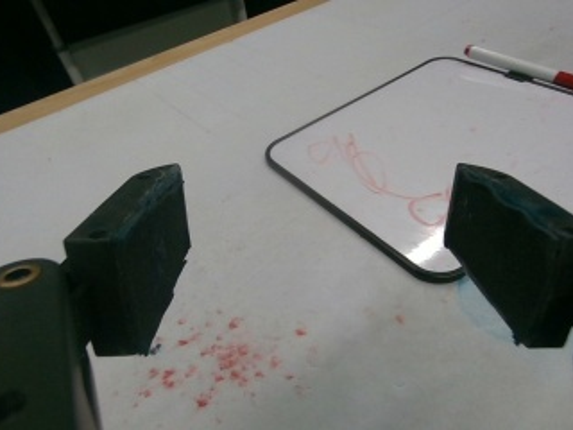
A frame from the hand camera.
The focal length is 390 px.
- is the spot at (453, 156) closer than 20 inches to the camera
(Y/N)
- Y
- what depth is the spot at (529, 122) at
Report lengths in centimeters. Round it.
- 27 centimeters
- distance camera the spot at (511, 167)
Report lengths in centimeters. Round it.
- 24 centimeters
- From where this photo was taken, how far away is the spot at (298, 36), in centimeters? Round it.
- 44 centimeters
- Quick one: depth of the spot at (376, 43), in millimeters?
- 404 millimeters
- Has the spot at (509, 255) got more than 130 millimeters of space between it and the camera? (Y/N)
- N
